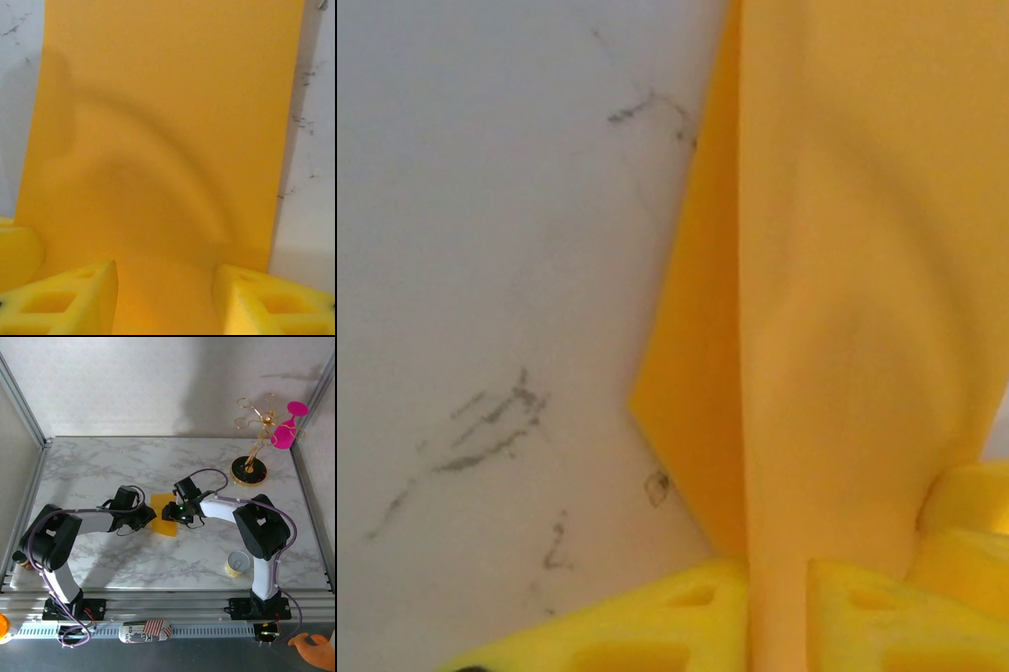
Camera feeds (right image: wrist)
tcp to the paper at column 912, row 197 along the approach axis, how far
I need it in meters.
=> Approx. 0.045m
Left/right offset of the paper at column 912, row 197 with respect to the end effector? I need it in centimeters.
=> Right 1.9cm
